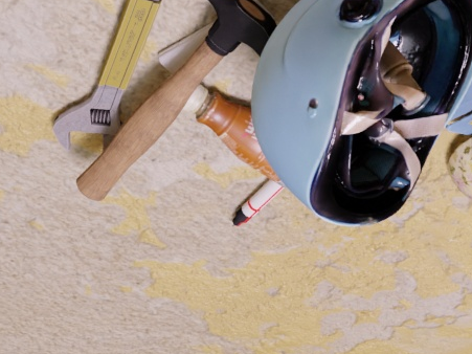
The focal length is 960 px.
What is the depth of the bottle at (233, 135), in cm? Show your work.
Opposite edges: (191, 98), (279, 179)
Actual span: about 13.1 cm
Span in the image = sqrt((279 - 191)^2 + (179 - 98)^2) = 120 px
Depth = focal length * actual span / span in the image = 960 * 13.1 / 120 = 104.8 cm
